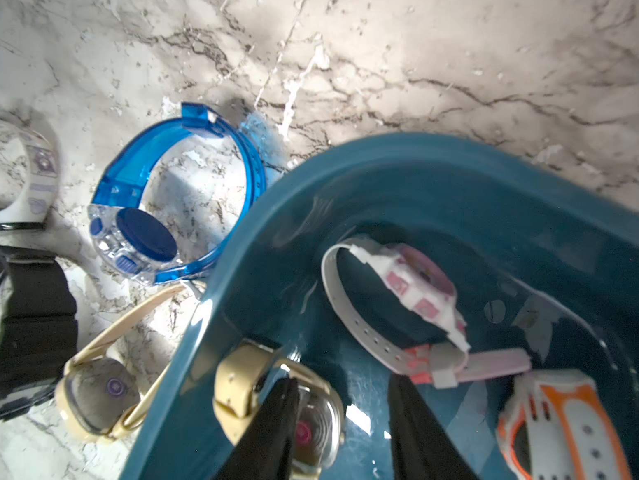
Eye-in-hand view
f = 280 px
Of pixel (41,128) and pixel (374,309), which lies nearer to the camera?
Pixel (374,309)
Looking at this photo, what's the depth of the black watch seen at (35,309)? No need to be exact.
Roughly 6 inches
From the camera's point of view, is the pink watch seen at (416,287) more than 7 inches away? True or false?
False
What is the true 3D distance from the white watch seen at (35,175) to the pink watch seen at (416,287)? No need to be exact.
Roughly 8 inches
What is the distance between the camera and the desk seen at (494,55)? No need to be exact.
Roughly 5 inches
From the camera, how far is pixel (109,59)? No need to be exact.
Roughly 6 inches
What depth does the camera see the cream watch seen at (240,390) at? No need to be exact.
Roughly 3 inches
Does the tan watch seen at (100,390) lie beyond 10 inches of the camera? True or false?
False
